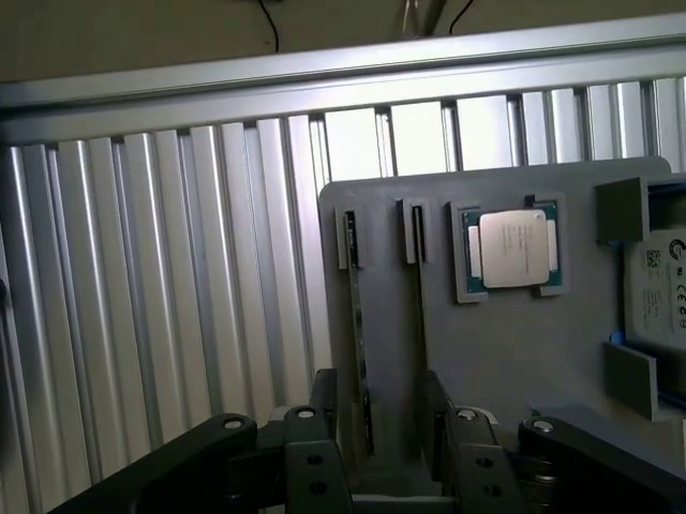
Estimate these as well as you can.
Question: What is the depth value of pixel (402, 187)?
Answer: 0.249 m.

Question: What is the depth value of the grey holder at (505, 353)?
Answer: 0.250 m.

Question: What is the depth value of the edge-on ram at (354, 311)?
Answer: 0.237 m.

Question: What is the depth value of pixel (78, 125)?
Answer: 0.253 m.

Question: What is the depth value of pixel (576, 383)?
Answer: 0.251 m.

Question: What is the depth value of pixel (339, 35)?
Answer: 1.086 m.

